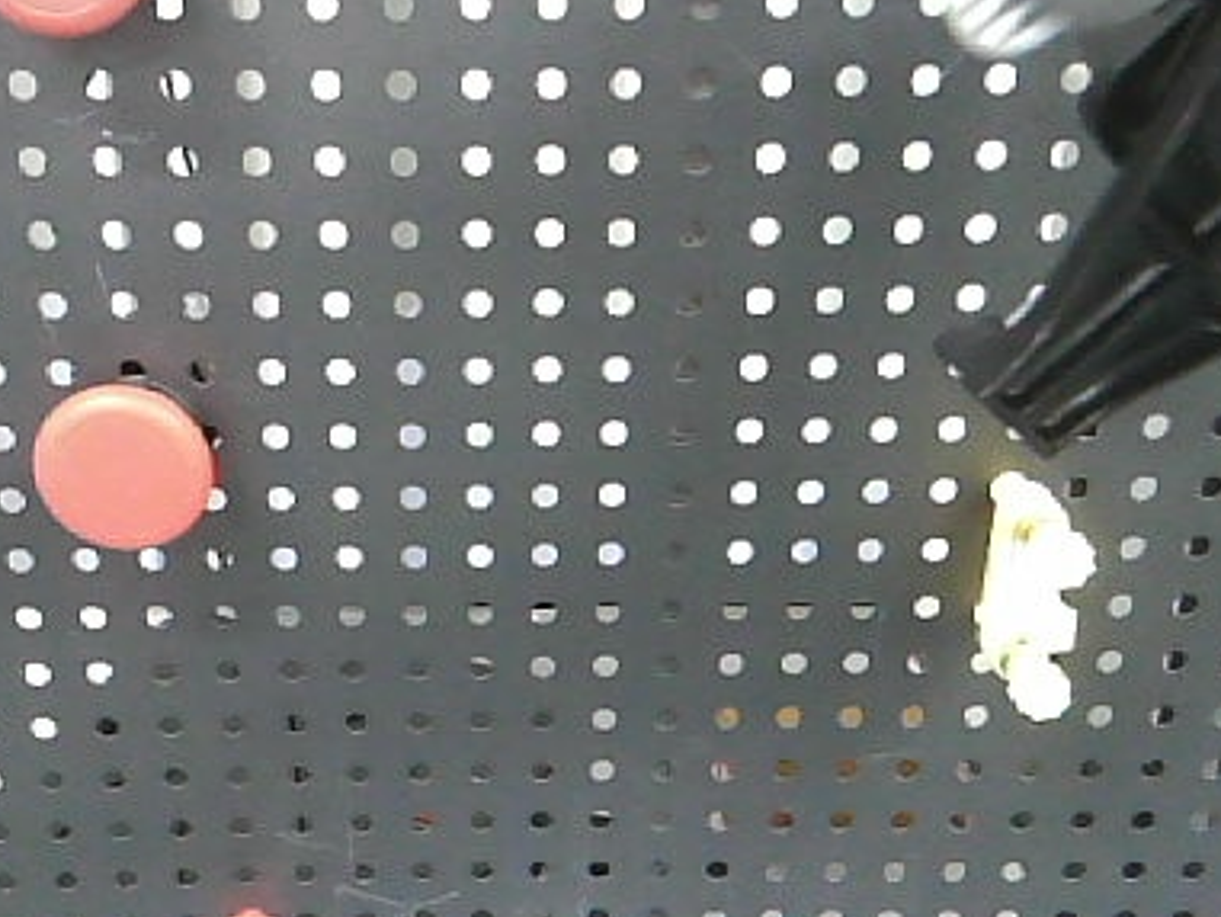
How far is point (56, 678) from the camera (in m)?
0.394
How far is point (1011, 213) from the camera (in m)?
0.348
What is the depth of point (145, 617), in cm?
38.6
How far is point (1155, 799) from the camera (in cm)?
41.6
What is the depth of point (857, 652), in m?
0.394
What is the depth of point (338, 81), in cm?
33.1
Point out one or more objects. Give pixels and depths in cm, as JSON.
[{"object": "yellow toggle handle", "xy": [1043, 553], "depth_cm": 34.4}, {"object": "black perforated pegboard panel", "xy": [376, 633], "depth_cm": 39.2}]
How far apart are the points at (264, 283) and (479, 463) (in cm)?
6.4
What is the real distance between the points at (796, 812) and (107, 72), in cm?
24.5
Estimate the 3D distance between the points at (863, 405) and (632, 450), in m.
0.054
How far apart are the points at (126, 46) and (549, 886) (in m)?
0.235
